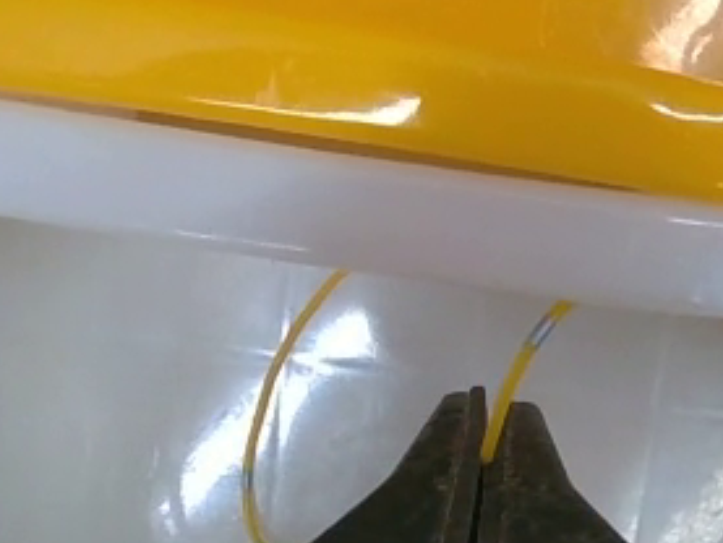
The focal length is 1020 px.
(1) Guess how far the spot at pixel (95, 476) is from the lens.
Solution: Measured from the camera, the spot at pixel (95, 476) is 18.2 centimetres away.
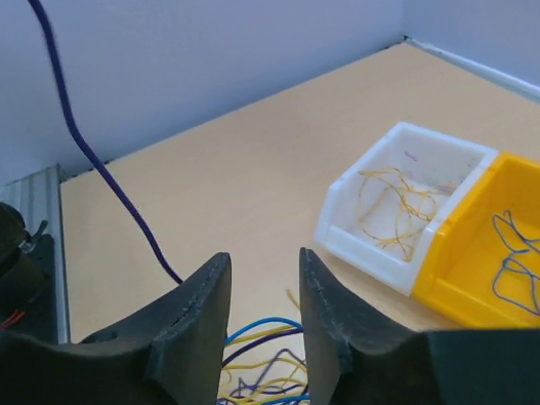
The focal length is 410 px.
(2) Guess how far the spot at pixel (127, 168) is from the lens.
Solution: Measured from the camera, the spot at pixel (127, 168) is 67.8 centimetres away.
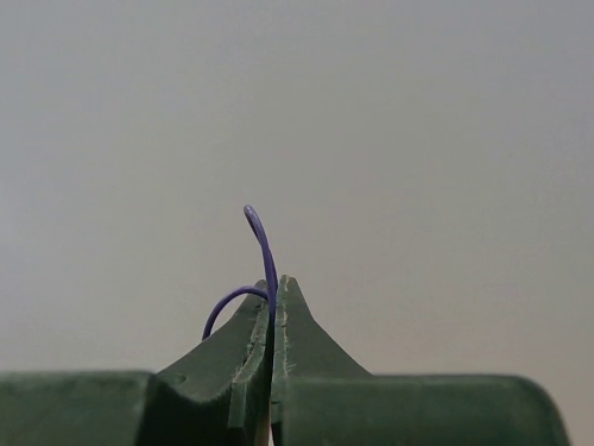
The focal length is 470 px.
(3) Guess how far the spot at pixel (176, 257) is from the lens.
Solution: Measured from the camera, the spot at pixel (176, 257) is 59.7 centimetres away.
